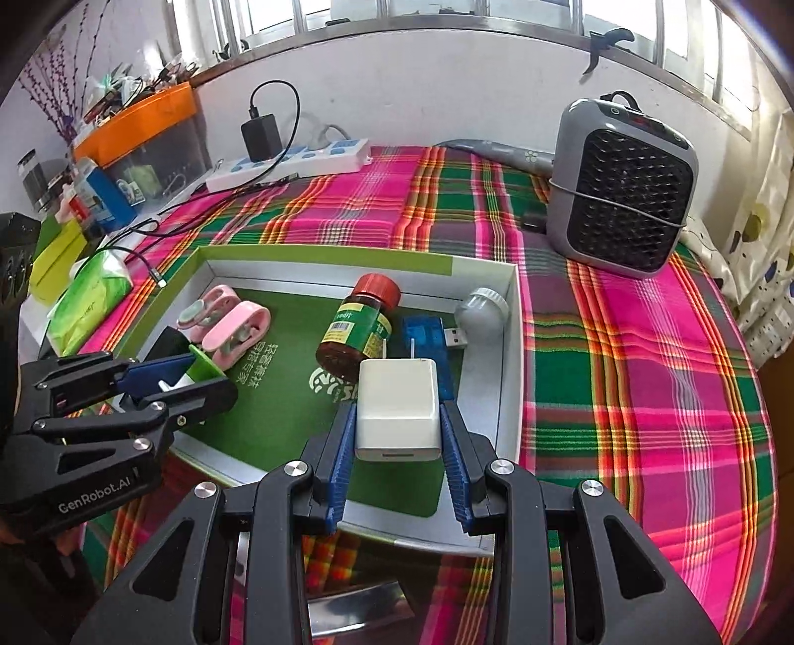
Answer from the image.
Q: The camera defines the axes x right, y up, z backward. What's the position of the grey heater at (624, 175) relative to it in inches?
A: (6.0, 4.1, -5.5)
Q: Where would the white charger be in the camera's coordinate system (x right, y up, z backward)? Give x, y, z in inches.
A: (0.0, -1.3, -4.3)
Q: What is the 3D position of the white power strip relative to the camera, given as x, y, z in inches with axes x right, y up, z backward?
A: (-2.7, 8.6, -13.0)
